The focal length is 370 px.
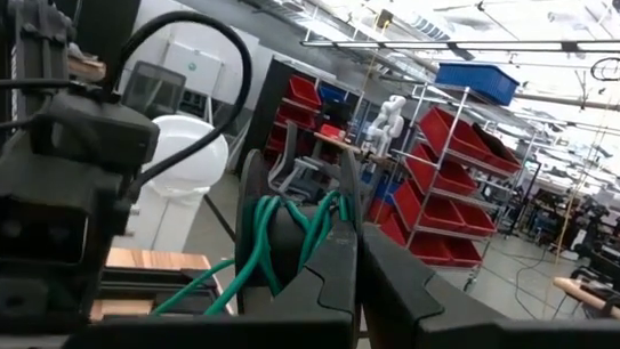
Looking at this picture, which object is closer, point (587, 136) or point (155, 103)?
point (155, 103)

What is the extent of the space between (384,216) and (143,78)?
2601mm

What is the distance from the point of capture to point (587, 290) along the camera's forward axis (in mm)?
1810

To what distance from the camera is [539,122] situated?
483.4 cm

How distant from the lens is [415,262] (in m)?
0.078

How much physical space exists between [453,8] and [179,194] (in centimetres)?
407.4

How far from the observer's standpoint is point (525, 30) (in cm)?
409.8

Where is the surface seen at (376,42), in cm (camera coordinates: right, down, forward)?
(92.6, -183.4, 508.9)

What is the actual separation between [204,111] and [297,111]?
1.179 metres

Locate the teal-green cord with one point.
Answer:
(263, 245)

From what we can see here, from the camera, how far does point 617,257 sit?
1989 millimetres

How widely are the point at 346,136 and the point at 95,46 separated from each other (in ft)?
8.645

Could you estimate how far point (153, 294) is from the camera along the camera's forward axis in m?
0.641

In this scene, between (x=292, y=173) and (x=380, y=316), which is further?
(x=292, y=173)

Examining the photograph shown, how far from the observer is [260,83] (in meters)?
5.037

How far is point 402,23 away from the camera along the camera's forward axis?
191.38 inches

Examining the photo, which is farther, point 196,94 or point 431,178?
point 196,94

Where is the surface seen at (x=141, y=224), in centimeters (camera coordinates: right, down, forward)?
(-84.1, 24.8, 186.1)
